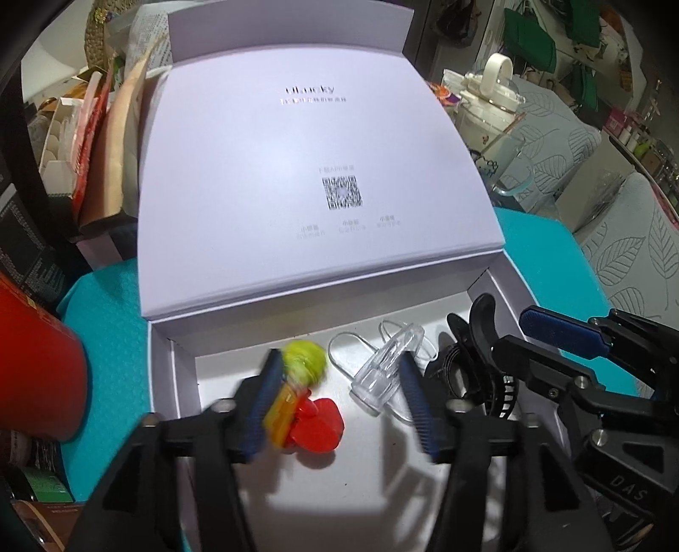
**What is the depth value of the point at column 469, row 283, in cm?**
Depth: 18.0 cm.

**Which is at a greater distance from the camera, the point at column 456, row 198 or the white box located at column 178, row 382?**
the point at column 456, row 198

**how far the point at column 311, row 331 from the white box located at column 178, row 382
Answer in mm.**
Close to 85 mm.

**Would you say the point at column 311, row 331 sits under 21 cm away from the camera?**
yes

